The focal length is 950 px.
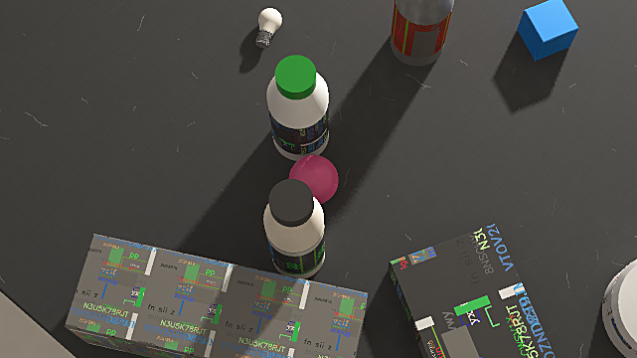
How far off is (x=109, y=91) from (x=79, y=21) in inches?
2.96

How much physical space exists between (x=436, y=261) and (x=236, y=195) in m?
0.17

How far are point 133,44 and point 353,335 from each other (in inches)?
13.10

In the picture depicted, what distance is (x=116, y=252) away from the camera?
69.0cm

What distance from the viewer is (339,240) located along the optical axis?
762 millimetres

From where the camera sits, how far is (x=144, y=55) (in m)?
0.82

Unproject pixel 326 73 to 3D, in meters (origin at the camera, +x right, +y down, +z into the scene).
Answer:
(0.007, -0.091, 0.812)

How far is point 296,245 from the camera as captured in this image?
0.66 meters

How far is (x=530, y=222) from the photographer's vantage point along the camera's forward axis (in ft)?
2.51

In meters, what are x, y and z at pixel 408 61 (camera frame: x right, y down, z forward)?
(0.077, -0.100, 0.807)

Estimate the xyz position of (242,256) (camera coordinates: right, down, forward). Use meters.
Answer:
(-0.060, 0.062, 0.759)

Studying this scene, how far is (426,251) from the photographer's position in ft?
2.40

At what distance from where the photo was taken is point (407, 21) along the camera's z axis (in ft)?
2.46

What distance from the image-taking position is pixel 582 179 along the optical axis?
77.6 centimetres

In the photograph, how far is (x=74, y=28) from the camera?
831mm
